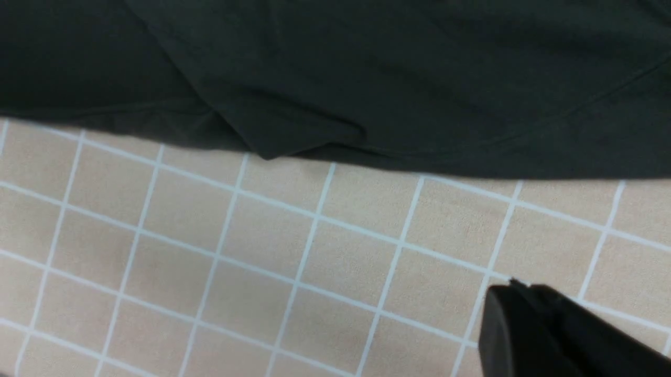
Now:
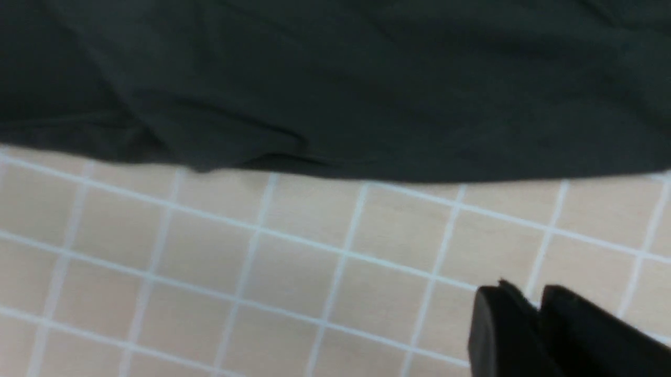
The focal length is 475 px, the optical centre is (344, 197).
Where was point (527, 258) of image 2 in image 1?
[582, 257]
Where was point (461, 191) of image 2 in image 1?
[517, 188]
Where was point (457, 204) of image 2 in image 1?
[512, 200]
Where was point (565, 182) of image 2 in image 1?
[622, 183]
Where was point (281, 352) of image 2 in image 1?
[334, 335]
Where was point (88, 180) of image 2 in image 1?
[161, 164]
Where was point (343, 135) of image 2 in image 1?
[403, 129]
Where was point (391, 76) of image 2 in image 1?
[454, 72]
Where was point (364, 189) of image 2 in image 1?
[421, 182]
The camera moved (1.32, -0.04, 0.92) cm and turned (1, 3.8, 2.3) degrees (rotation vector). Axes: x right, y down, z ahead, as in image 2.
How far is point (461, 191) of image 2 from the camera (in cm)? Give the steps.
Same point in image 1: (517, 188)
Lens distortion: small
Corrected for the turn = (517, 188) rotated by (-1, -3.8, -2.3) degrees = (482, 190)
Parallax in x = 482 − 461 = 21 px
Pixels from centre = 482 − 344 = 138 px
Depth = (focal length × move right − pixels from centre × move ahead) ÷ parallax = (475 × 1.32 − 138 × 0.92) ÷ 21 = (627 − 126.96) ÷ 21 = 500.04 ÷ 21 = 23.8 cm
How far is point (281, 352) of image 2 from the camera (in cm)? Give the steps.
Same point in image 1: (334, 335)
Lens distortion: small
Corrected for the turn = (334, 335) rotated by (-1, -3.8, -2.3) degrees = (308, 345)
Parallax in x = 308 − 281 = 27 px
Pixels from centre = 308 − 344 = -36 px
Depth = (focal length × move right − pixels from centre × move ahead) ÷ parallax = (475 × 1.32 − (-36) × 0.92) ÷ 27 = (627 − (-33.12)) ÷ 27 = 660.12 ÷ 27 = 24.4 cm
